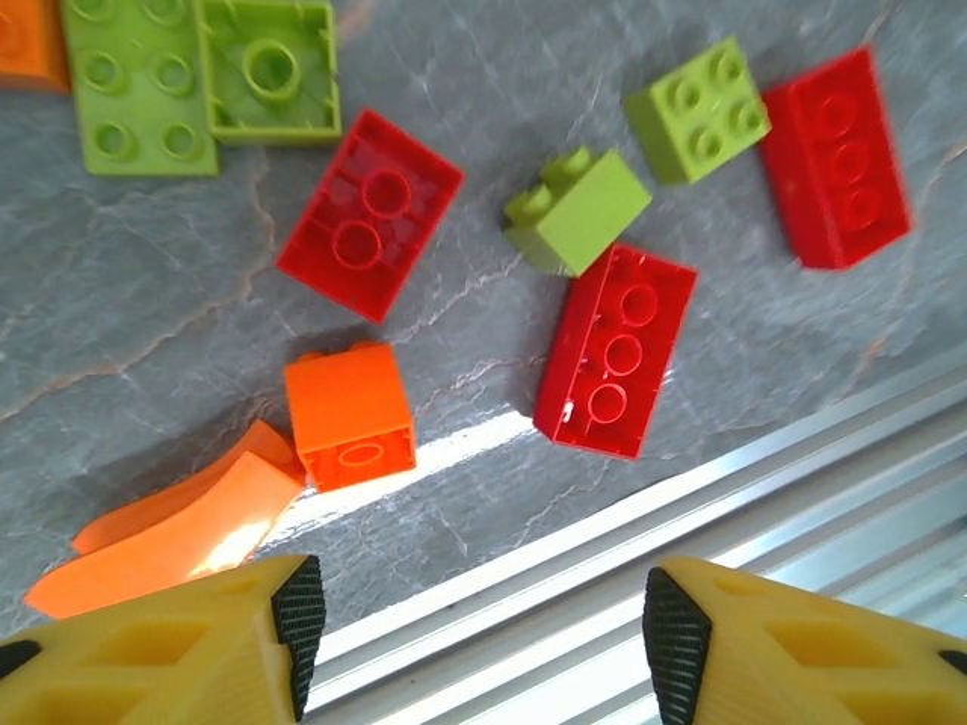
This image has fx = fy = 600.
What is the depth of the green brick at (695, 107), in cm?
18.5
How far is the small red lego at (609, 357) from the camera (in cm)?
18.6
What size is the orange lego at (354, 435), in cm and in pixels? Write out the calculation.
Real span ≈ 4.0 cm
Opposite edges: (337, 355), (364, 480)
Span in the image = √((364 - 337)² + (480 - 355)²) = 128 px
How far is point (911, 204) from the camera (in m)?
0.227
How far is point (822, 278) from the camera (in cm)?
22.4
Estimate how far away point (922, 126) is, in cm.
22.2
